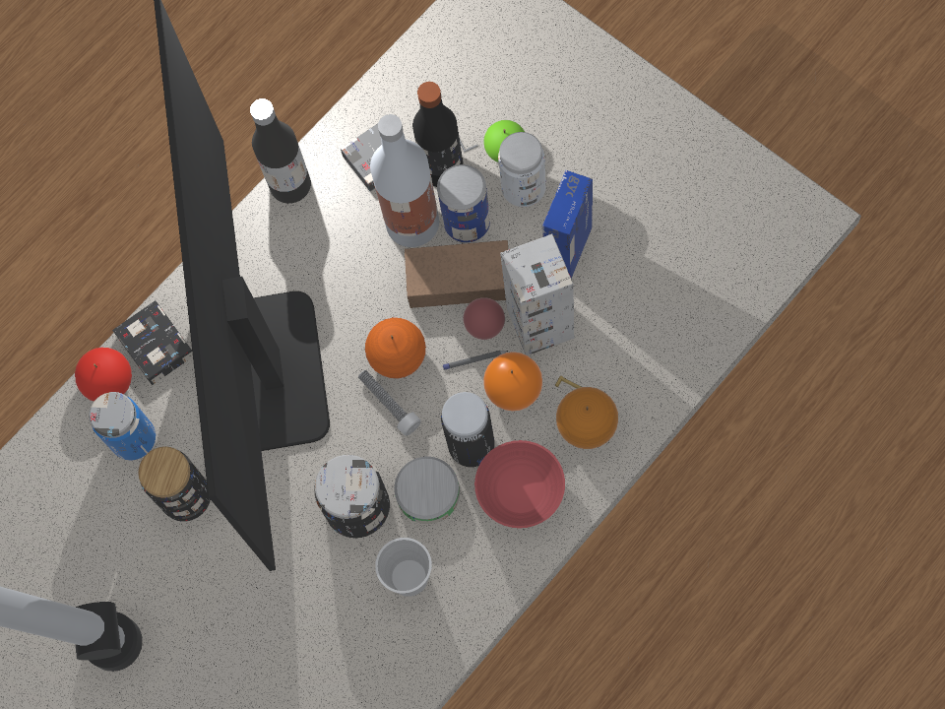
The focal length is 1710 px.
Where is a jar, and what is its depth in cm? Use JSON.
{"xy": [174, 483], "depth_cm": 216.4}
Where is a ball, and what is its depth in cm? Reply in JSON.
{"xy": [483, 318], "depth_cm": 229.8}
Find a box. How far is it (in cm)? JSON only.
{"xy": [455, 274], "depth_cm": 233.2}
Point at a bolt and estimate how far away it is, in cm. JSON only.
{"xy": [391, 405], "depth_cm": 230.1}
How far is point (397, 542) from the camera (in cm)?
218.8
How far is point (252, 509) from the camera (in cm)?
203.2
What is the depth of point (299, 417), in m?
2.316
